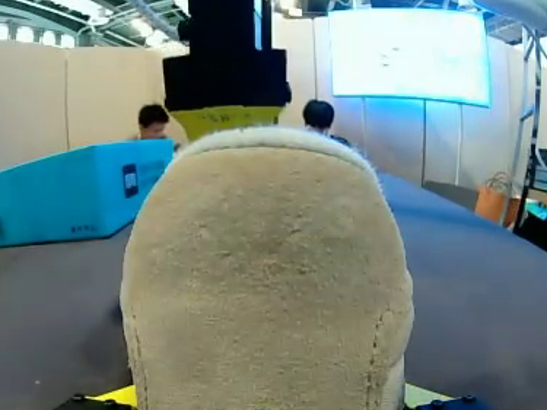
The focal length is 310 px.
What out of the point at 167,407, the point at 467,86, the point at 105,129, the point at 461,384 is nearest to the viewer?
the point at 167,407

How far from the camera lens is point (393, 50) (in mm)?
1732

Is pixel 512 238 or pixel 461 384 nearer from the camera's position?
pixel 461 384

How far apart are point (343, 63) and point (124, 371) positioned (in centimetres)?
214.8

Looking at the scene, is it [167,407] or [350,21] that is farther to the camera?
[350,21]

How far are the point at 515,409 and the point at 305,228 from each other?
15.9 centimetres

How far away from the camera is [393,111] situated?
6.606 ft

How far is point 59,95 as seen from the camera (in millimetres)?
1921

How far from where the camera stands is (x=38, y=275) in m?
0.289

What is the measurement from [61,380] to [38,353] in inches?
1.69

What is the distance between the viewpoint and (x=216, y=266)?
6.7 cm

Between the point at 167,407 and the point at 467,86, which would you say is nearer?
the point at 167,407

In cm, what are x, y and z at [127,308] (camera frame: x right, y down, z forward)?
(-3.7, 2.5, 6.9)

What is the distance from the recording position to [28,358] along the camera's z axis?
0.147 meters

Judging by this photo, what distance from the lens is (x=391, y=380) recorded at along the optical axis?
64mm

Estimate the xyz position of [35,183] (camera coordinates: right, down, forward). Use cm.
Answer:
(-37.8, -5.6, 38.9)

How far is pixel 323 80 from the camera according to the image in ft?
7.336

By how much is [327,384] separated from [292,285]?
2.5 cm

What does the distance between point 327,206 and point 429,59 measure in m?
2.074

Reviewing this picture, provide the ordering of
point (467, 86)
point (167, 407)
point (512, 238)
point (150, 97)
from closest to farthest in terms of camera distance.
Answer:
point (167, 407) < point (512, 238) < point (467, 86) < point (150, 97)

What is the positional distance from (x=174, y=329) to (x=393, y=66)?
2.099 meters

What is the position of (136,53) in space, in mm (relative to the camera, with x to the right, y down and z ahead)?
(-1232, -1457, 2410)

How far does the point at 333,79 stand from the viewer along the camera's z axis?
1983 millimetres
